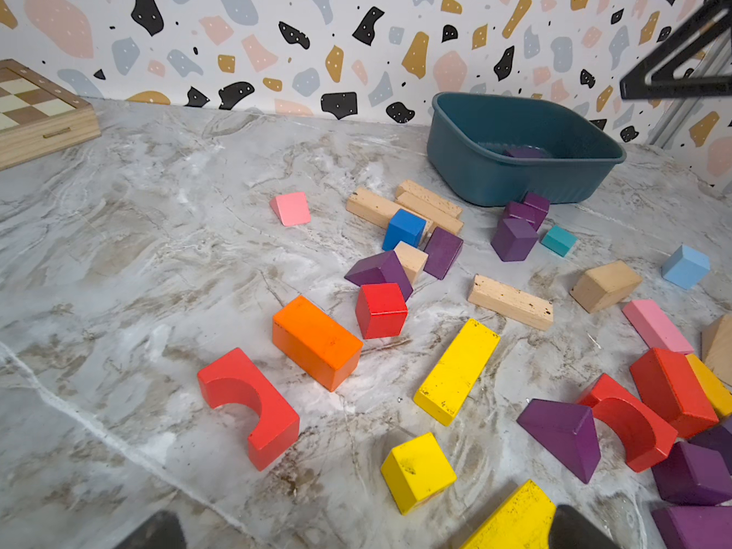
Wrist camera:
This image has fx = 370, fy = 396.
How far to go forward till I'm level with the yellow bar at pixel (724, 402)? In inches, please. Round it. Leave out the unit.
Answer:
7
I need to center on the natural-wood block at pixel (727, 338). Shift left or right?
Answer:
right
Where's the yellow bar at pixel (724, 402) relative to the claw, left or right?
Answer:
right
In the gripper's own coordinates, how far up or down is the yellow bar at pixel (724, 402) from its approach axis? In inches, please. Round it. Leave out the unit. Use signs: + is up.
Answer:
-4
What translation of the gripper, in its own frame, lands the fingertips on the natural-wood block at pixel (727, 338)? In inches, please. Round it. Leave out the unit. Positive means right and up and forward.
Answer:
[13, -3, 9]
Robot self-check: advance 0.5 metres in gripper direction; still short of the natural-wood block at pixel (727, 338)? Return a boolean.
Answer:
false
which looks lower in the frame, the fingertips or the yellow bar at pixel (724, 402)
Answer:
the fingertips
